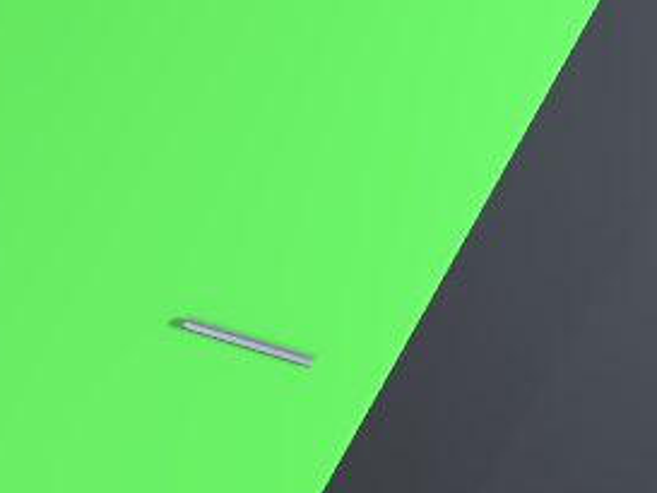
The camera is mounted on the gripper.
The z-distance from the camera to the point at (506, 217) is 1041 millimeters.
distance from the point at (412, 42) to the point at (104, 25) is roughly 98 millimeters
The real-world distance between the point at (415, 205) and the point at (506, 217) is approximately 683 millimeters.
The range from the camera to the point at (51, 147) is 359 millimeters.
